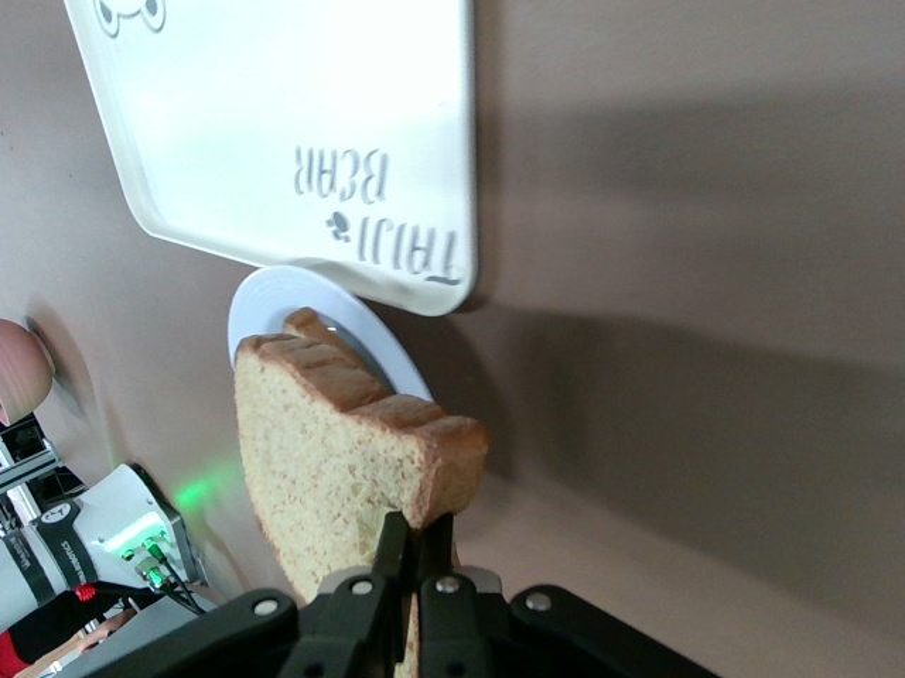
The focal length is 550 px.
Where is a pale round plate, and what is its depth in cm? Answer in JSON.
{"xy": [272, 293], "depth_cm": 36.2}
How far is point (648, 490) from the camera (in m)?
0.277
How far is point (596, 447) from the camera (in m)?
0.287
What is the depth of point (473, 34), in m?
0.239
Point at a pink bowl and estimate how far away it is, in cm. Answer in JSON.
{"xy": [26, 366], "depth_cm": 89.1}
